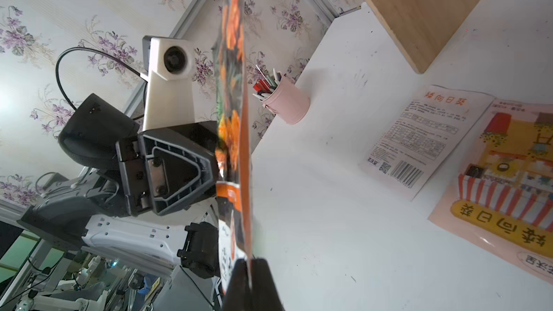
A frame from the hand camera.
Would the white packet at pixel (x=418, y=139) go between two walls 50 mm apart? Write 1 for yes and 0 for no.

0

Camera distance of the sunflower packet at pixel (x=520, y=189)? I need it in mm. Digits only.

255

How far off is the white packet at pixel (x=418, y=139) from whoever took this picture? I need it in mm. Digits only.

374

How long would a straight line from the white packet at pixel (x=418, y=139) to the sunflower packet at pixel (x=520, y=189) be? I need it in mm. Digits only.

131

